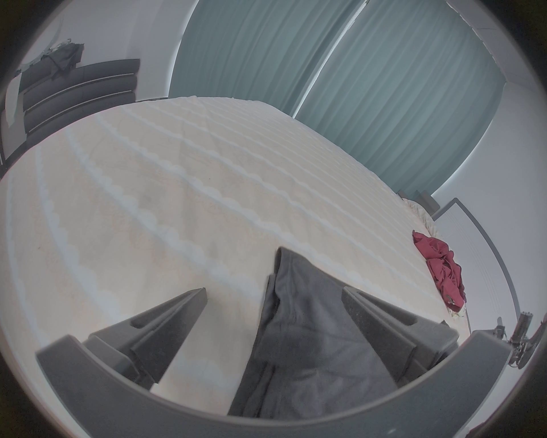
Operator: Which is at less depth: the spot at (182, 312) or the spot at (382, 204)? Reply in plain English.
Robot: Looking at the spot at (182, 312) and the spot at (382, 204), the camera sits closer to the spot at (182, 312).
Operator: Which is at less depth: the spot at (398, 185) or the spot at (404, 270)? Reply in plain English.
Robot: Looking at the spot at (398, 185) and the spot at (404, 270), the camera sits closer to the spot at (404, 270).
Operator: Which is at less depth: the spot at (375, 252) or the spot at (181, 286)? Reply in plain English.
Robot: Looking at the spot at (375, 252) and the spot at (181, 286), the camera sits closer to the spot at (181, 286).
Operator: If I'm looking through this camera, how far away is the spot at (244, 323)? Measure in mm. Reply in plain English.
Robot: The camera sees the spot at (244, 323) at a depth of 102 mm.
Operator: How far is it from the spot at (244, 323) over to the spot at (398, 185)? Measure in mm. Reply in plain English.
Robot: distance from the spot at (244, 323) to the spot at (398, 185) is roughly 1839 mm
